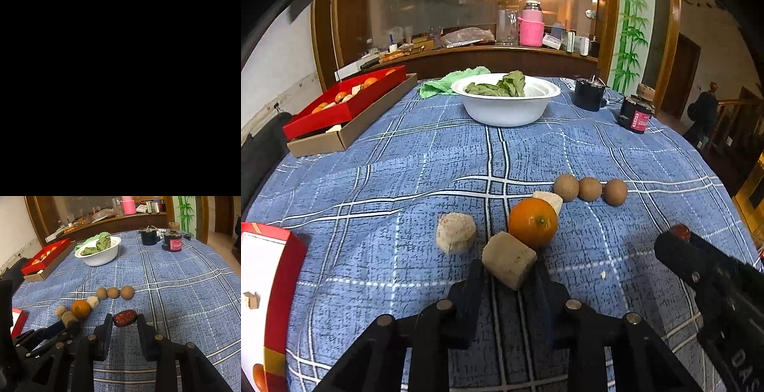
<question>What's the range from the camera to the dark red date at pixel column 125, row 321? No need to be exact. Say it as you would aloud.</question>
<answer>Twelve centimetres</answer>
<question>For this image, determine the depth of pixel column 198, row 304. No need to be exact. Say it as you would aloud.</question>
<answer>Fifteen centimetres</answer>
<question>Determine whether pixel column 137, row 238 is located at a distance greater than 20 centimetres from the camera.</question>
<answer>Yes</answer>
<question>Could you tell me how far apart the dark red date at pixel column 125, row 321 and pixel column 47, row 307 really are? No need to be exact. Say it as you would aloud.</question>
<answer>Twenty-three centimetres</answer>
